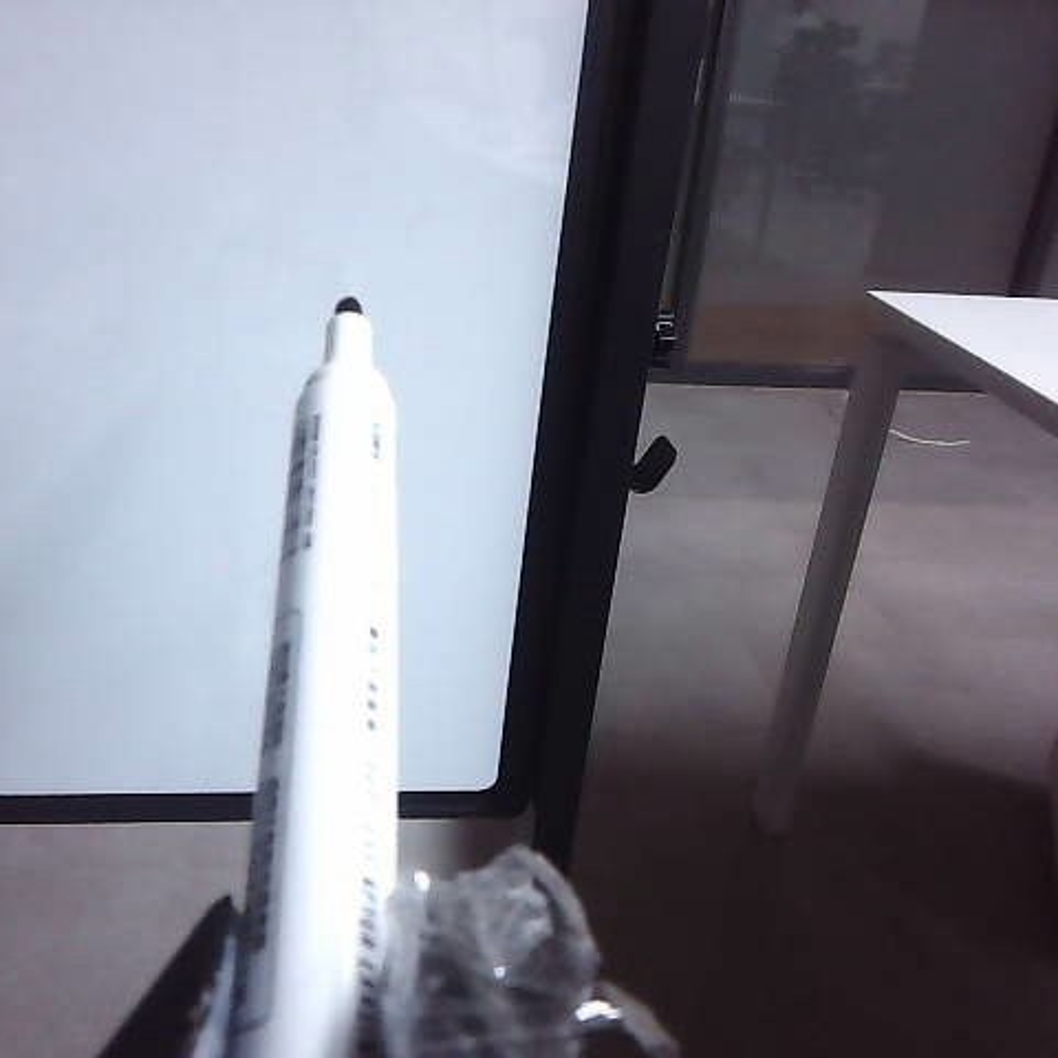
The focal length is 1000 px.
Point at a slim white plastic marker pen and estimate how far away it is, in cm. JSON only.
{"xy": [325, 803], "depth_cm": 9.7}
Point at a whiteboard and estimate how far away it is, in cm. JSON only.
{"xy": [36, 247], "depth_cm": 35.3}
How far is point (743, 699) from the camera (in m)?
1.745
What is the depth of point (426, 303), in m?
0.372
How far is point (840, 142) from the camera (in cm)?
303.3
